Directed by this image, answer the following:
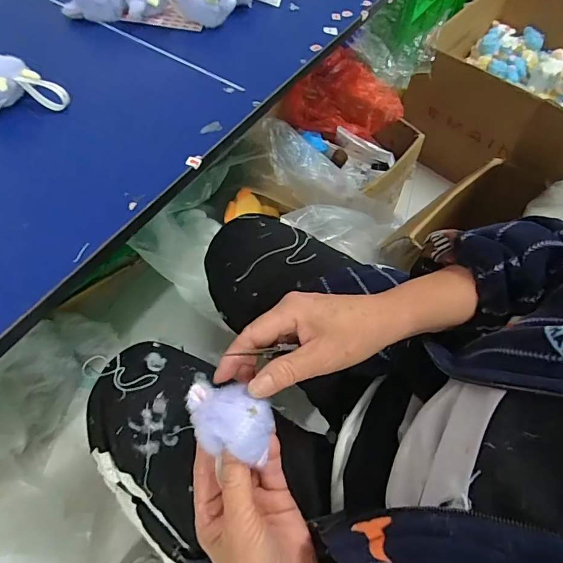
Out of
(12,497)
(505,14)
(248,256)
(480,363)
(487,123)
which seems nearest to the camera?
(480,363)

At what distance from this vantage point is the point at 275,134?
0.665 metres

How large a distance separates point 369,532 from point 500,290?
183mm

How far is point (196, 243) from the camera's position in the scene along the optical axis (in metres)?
0.728

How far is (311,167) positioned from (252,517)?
549 millimetres

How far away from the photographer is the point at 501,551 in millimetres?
181

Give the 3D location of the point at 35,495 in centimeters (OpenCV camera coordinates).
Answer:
(-35.4, 30.5, 62.0)

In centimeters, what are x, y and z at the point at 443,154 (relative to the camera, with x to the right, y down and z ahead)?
(40.9, -32.5, 103.2)

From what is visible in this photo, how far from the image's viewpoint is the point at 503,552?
181 millimetres

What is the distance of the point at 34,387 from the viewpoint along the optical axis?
0.719m

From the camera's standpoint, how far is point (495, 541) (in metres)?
0.184

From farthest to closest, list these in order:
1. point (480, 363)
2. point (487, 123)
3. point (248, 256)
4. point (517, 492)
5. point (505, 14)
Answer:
1. point (505, 14)
2. point (487, 123)
3. point (248, 256)
4. point (480, 363)
5. point (517, 492)

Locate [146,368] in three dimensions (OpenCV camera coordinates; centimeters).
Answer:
(-12.5, 7.9, 39.4)

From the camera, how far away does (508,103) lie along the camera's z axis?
893 millimetres

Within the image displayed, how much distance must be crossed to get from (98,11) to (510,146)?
3.015 ft

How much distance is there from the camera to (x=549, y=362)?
0.224 meters

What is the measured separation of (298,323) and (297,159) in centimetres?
46.0

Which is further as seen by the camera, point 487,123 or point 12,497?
point 487,123

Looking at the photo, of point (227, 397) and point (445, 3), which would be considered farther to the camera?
point (445, 3)

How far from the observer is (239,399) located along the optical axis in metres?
0.288

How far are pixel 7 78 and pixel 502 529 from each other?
1.524ft

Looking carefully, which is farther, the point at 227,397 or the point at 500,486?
the point at 227,397

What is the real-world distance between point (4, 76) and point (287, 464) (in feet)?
1.377
